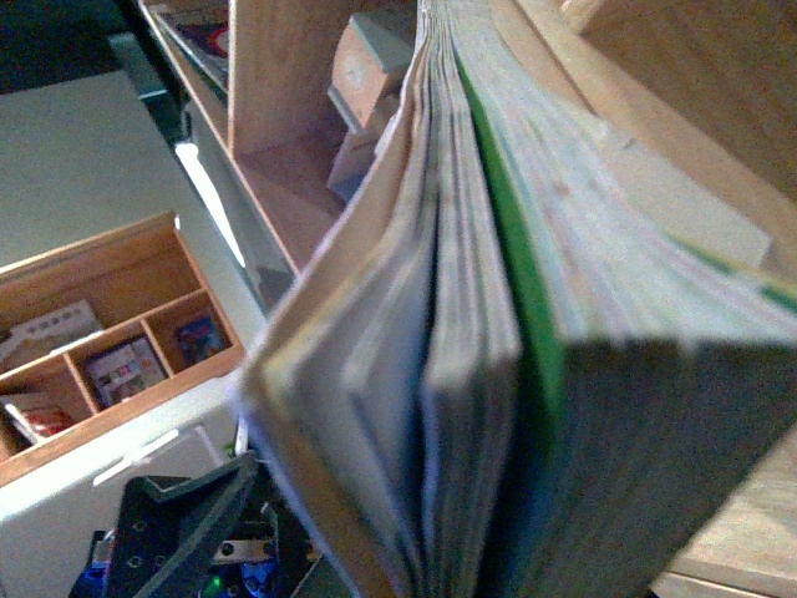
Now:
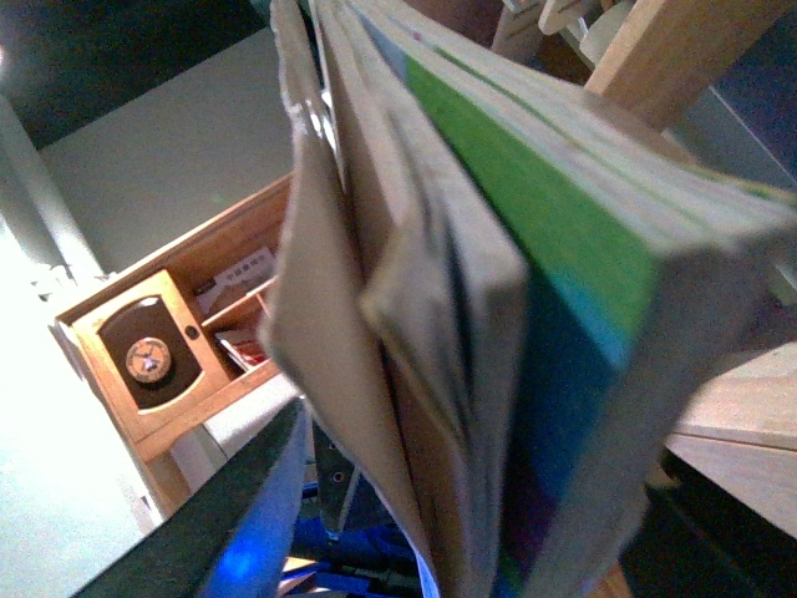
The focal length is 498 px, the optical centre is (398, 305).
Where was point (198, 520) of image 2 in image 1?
on the gripper
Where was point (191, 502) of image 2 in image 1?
on the gripper
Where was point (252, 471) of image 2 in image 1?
on the gripper
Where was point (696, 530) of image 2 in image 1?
on the gripper
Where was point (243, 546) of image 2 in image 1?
on the gripper
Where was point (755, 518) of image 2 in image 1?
on the gripper
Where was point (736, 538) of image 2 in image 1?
on the gripper
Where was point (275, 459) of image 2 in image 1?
on the gripper
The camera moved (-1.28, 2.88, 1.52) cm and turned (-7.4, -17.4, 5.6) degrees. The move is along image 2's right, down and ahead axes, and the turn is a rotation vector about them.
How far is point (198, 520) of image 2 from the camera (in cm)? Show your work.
Same point in image 1: it moves with the camera, so can't triangulate
Estimated depth ~ 6.7 cm
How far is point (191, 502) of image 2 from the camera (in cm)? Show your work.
Same point in image 1: it moves with the camera, so can't triangulate
Estimated depth ~ 7.0 cm
